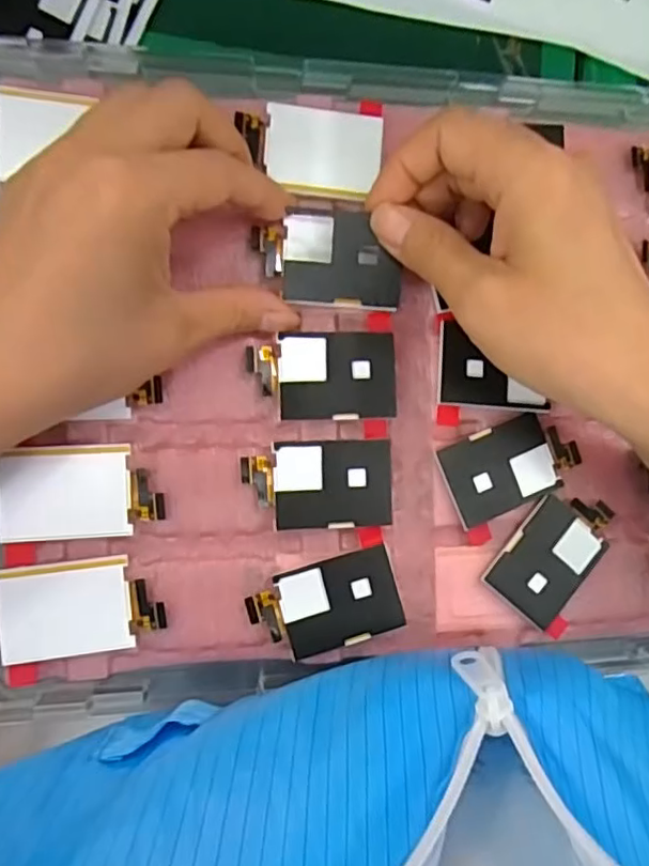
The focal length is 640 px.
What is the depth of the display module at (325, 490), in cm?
25.3
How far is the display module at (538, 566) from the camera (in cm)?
26.8
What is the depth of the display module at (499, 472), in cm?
26.4
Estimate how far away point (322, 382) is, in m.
0.251
